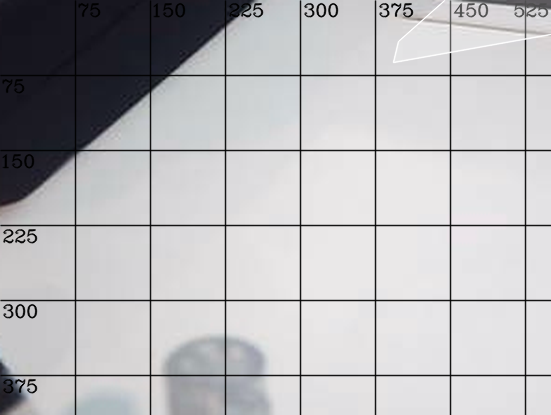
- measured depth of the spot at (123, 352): 34.3 centimeters
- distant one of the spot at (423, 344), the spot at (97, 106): the spot at (97, 106)
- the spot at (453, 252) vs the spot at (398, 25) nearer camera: the spot at (453, 252)
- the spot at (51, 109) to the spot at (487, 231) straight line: 26.0 centimeters
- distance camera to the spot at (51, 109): 45.7 centimeters
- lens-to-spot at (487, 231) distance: 29.3 centimeters
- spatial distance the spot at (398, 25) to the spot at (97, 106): 17.1 centimeters
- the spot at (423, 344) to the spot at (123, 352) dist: 13.2 centimeters
